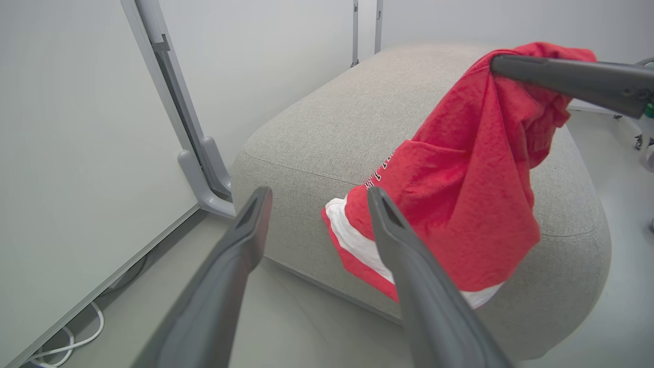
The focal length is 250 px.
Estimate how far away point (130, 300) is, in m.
0.581
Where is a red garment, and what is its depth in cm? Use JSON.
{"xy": [452, 177], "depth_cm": 18.0}
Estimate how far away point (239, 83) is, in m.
0.768
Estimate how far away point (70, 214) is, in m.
0.460
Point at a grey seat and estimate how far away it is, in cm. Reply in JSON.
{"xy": [314, 152], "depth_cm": 38.4}
